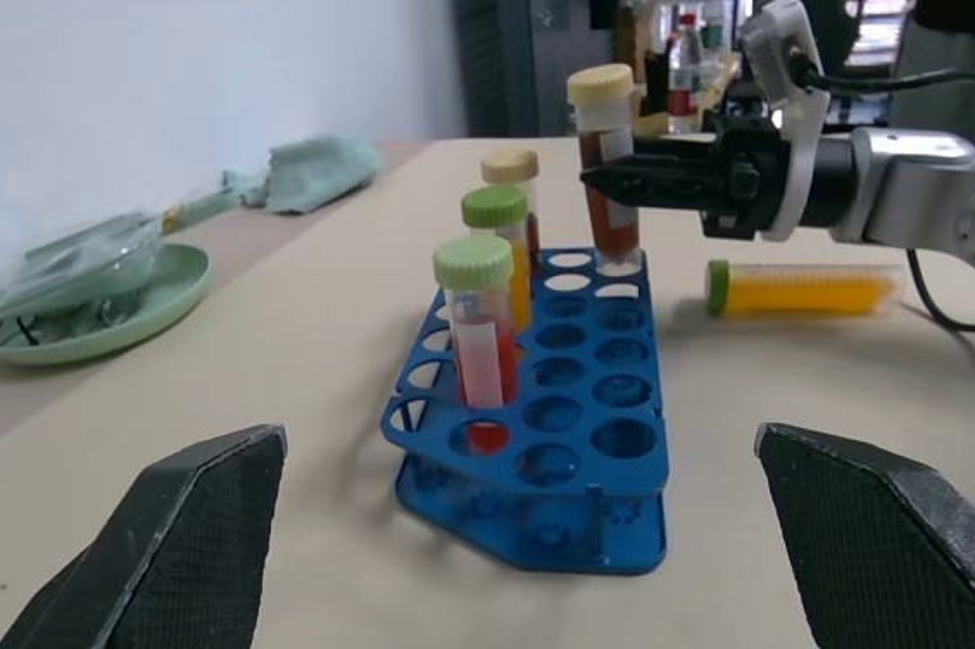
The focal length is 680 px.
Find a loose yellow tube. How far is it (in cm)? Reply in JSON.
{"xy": [805, 287], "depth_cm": 42.6}
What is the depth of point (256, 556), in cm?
9.0
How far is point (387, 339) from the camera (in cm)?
47.7
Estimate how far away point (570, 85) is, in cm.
36.8
